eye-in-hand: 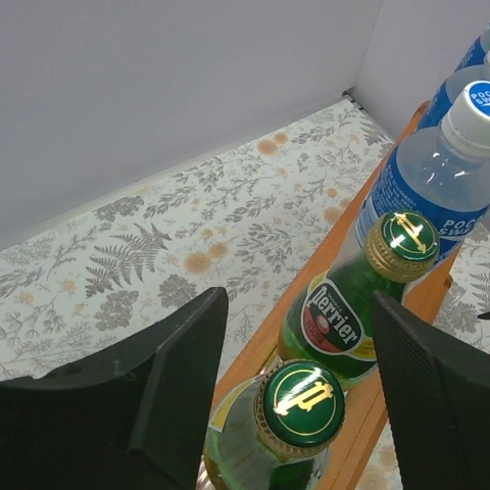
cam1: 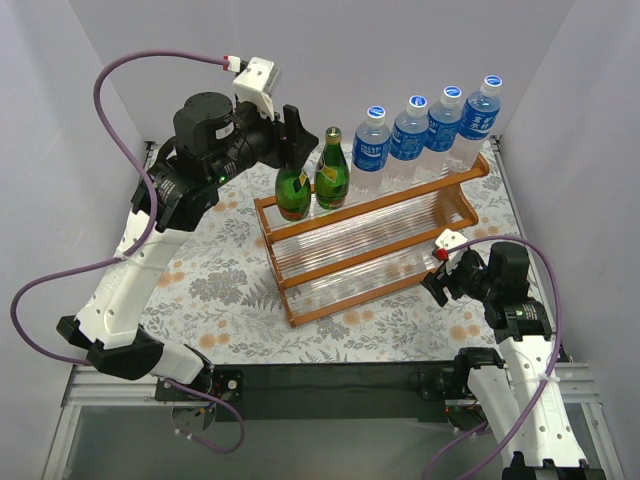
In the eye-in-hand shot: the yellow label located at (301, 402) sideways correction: right: 2 mm
